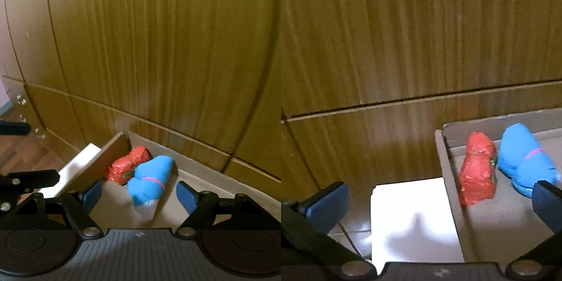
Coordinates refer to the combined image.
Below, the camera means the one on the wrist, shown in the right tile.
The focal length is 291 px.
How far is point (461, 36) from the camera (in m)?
0.273
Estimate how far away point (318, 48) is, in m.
0.254
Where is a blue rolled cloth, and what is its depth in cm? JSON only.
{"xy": [526, 159], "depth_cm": 28.5}
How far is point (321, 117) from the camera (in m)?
0.302
